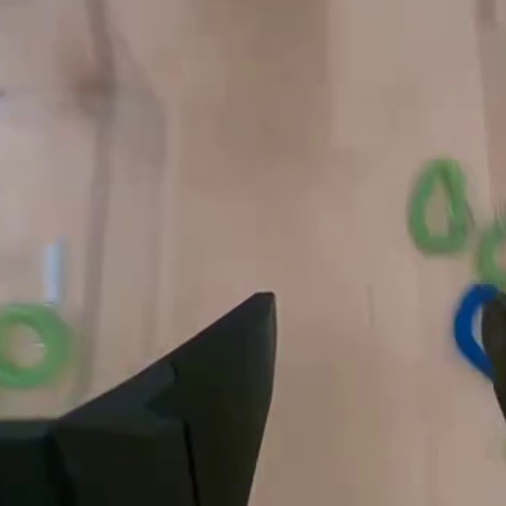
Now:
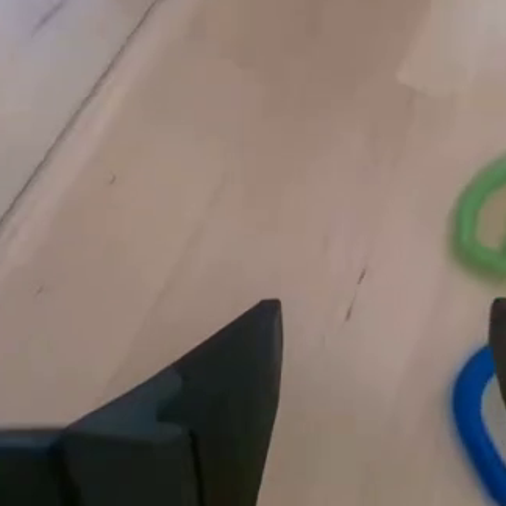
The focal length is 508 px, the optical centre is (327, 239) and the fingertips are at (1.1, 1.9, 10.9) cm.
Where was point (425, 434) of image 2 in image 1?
[436, 357]
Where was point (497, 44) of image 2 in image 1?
[387, 86]
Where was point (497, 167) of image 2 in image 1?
[425, 178]
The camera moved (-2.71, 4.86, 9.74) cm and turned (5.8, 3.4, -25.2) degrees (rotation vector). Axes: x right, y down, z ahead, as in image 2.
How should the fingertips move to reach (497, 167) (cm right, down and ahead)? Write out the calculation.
Same point in image 1: (425, 178)
Lens distortion: small
With the camera's turn undone = (425, 178) rotated by (-5.8, -3.4, 25.2) degrees = (400, 269)
Parallax in y = 269 - 167 = 102 px
Pixels from centre = 269 - 239 = 30 px
Depth = (focal length × move down - pixels from centre × move ahead) / parallax = (508 × 4.86 - 30 × 9.74) / 102 = (2468.88 - 292.2) / 102 = 2176.68 / 102 = 21.3 cm
Right of the camera = (x - centre x) × depth / focal length = (497 - 327) × 21.3 / 508 = 7.1 cm
Down from the camera = (y - centre y) × depth / focal length = (167 - 239) × 21.3 / 508 = -3.0 cm
Offset = (right, down, depth) - fingertips = (7.1, -3.0, 21.3) - (1.1, 1.9, 10.9) = (6.0, -4.9, 10.4) cm
Between the fingers? no
